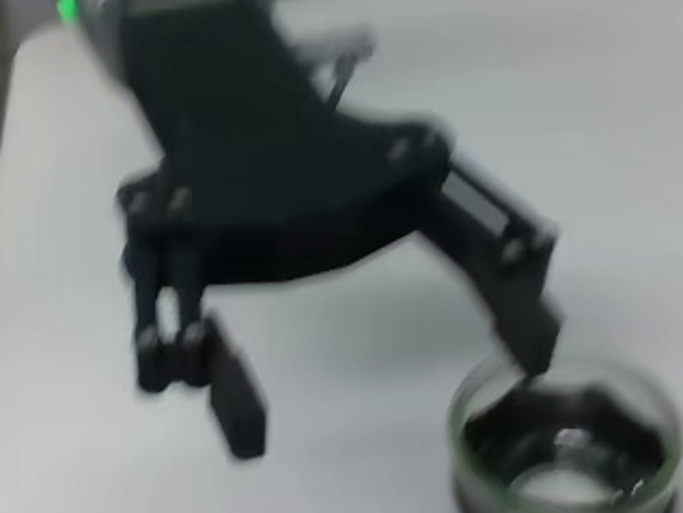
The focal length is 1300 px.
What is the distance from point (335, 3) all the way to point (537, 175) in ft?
0.626

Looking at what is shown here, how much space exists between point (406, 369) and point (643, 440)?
4.17 inches

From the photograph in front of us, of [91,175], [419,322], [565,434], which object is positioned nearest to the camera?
[565,434]

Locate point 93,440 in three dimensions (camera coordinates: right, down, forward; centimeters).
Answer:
(-9.6, 7.1, 50.3)

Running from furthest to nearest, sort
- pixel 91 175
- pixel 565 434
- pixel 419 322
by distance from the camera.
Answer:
pixel 91 175, pixel 419 322, pixel 565 434

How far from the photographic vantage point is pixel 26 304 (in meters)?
0.564

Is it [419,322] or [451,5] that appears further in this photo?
[451,5]

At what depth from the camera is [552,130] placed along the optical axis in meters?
0.623

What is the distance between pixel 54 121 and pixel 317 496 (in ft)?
0.926

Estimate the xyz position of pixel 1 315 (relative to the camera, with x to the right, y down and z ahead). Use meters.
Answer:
(-0.147, 0.026, 0.560)

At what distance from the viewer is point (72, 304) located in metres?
0.562

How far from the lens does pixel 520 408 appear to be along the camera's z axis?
462 millimetres

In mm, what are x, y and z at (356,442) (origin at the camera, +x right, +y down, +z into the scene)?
(6, 70, 490)

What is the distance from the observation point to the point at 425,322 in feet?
1.755

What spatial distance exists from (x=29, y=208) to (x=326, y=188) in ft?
0.971

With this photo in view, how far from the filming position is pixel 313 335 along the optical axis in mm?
534

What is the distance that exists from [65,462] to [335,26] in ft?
1.027

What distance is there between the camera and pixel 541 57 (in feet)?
2.197

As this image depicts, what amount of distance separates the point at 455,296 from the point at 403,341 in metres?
0.033

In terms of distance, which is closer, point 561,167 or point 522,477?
point 522,477

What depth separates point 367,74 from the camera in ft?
2.211

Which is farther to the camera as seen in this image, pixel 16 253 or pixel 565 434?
pixel 16 253

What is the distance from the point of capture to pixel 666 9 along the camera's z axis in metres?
0.691
